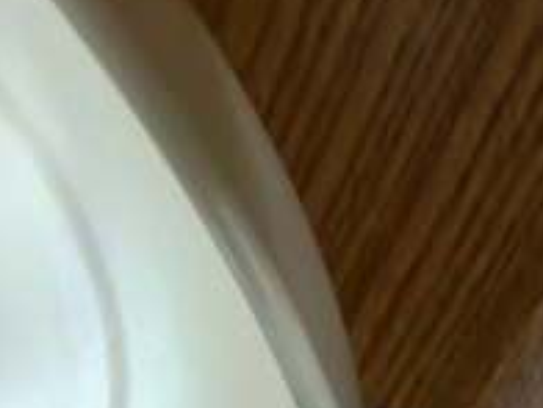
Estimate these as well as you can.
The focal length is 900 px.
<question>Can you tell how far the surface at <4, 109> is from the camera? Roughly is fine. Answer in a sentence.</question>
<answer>The surface at <4, 109> sits about 0.11 metres away.</answer>
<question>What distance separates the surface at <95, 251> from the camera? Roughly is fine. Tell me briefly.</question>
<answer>Roughly 0.11 metres.</answer>
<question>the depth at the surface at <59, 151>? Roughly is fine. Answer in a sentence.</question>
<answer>I'd say 0.11 metres.</answer>
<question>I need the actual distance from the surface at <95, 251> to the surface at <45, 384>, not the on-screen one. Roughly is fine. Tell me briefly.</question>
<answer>0.02 metres</answer>
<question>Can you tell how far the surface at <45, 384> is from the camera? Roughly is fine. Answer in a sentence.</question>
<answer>It's 0.12 metres away.</answer>
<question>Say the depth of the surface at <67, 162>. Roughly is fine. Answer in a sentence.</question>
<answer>It's roughly 0.11 metres from the lens.</answer>
